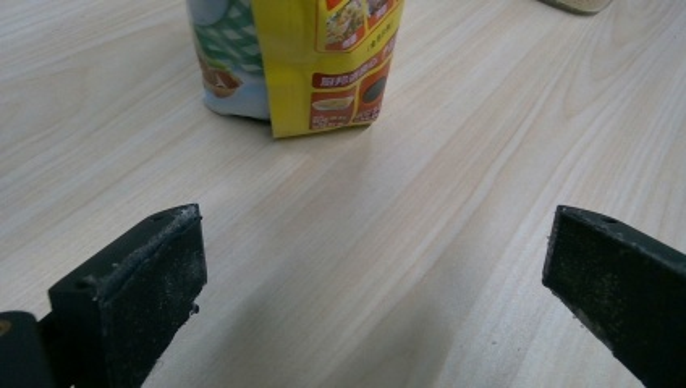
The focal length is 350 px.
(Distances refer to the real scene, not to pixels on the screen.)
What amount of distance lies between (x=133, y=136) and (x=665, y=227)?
23.2 cm

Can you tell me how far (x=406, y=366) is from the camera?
115mm

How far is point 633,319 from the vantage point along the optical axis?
2.45 inches

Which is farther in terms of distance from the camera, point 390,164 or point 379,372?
point 390,164

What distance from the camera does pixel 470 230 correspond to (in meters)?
0.142

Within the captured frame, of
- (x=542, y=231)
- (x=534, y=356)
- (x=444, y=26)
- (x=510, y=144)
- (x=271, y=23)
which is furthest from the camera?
(x=444, y=26)

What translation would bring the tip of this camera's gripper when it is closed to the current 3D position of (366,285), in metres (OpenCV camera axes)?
(-0.001, 0.025, 0.013)

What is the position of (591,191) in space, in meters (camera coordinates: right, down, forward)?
(0.112, -0.001, 0.157)

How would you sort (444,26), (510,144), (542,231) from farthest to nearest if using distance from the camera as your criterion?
1. (444,26)
2. (510,144)
3. (542,231)

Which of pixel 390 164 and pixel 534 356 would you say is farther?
pixel 390 164

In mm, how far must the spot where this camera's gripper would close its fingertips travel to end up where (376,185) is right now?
36

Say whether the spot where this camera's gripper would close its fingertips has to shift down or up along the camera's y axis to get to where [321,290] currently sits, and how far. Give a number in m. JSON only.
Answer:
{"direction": "down", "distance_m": 0.026}

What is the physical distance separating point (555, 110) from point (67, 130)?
0.749 feet

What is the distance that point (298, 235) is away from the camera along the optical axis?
0.133m

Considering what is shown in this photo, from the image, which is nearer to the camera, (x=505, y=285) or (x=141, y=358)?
(x=141, y=358)

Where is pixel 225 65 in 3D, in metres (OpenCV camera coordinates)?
(-0.041, -0.045, 0.123)

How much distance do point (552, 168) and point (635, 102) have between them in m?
0.079

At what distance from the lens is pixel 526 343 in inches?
4.80

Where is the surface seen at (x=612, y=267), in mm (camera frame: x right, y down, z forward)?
(51, 14, 66)

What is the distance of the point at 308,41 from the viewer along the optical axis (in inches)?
4.07

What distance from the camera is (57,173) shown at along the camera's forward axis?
135 millimetres

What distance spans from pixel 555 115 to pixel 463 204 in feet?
0.263

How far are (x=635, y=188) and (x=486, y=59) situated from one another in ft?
0.320

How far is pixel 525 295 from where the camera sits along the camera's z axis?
0.428ft

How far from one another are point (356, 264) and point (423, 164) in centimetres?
5.6

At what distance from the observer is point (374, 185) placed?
0.148m

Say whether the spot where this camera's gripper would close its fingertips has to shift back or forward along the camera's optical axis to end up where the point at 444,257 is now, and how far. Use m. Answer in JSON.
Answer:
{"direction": "forward", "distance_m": 0.021}
